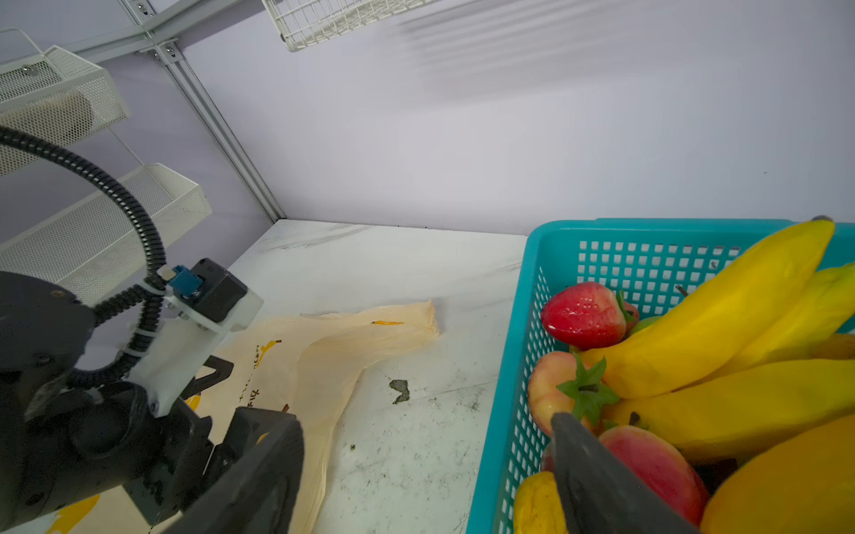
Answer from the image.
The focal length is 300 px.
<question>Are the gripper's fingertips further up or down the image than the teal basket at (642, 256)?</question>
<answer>down</answer>
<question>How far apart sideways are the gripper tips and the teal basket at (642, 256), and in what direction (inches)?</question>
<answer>8.6 inches right</answer>
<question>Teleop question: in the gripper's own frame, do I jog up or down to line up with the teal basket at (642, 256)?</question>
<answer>down</answer>
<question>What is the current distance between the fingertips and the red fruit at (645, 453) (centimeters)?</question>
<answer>15.1 centimeters</answer>
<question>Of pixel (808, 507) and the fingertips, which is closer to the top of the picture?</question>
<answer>the fingertips</answer>
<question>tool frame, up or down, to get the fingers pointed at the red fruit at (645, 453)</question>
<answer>down</answer>
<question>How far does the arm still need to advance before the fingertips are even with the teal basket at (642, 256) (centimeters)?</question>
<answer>19.8 centimeters</answer>
